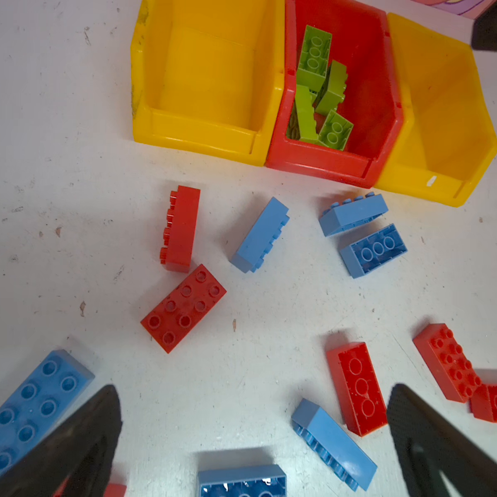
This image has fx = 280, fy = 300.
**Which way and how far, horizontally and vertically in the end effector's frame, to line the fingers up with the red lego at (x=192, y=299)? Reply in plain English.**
To line the gripper up with the red lego at (x=192, y=299) in its own frame, it should move 4.8 centimetres left and 5.2 centimetres down.

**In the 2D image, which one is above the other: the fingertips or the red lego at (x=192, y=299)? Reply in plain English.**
The red lego at (x=192, y=299) appears above the fingertips in the 2D image.

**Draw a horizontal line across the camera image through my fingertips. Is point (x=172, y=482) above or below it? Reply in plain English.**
Point (x=172, y=482) appears below the fingertips in the camera image.

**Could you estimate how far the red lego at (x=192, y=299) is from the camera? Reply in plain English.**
The estimated depth of the red lego at (x=192, y=299) from the camera is 22.7 centimetres.

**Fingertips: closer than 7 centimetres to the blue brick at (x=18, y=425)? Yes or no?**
no

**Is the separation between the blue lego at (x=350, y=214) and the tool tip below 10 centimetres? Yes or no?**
no

